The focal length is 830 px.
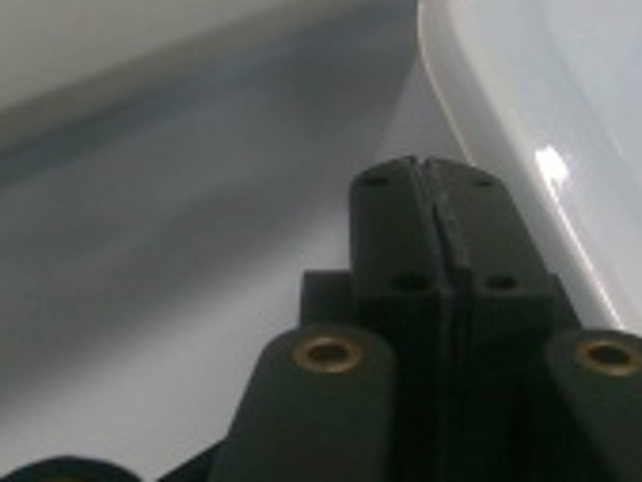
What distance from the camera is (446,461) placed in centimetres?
8.6

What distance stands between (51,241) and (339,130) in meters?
0.062

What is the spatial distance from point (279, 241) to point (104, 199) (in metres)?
0.033

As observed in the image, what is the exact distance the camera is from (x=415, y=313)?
8.5cm

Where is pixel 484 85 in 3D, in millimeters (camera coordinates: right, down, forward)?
(30, -28, 148)

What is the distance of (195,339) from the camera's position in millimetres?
140

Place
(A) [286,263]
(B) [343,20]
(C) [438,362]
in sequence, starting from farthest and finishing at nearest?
(B) [343,20] > (A) [286,263] > (C) [438,362]

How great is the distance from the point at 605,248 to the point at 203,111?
8.3 cm

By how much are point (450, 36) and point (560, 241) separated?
0.154 ft

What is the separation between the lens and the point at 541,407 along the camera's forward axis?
76mm

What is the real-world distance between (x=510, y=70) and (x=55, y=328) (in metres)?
0.094

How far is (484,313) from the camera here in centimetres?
8.4

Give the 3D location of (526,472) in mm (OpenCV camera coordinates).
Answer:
(21, 23, 82)

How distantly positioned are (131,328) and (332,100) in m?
0.068

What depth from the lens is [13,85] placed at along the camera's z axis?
0.466ft

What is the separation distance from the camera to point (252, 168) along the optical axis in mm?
162

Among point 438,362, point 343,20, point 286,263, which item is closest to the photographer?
point 438,362

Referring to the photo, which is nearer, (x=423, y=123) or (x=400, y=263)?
(x=400, y=263)

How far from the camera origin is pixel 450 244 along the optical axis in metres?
0.095

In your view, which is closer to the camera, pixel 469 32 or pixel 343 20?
pixel 469 32

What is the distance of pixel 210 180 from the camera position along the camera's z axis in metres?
0.159

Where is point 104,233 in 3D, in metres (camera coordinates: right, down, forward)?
(-0.038, -0.001, 0.148)

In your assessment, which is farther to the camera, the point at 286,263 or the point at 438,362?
the point at 286,263
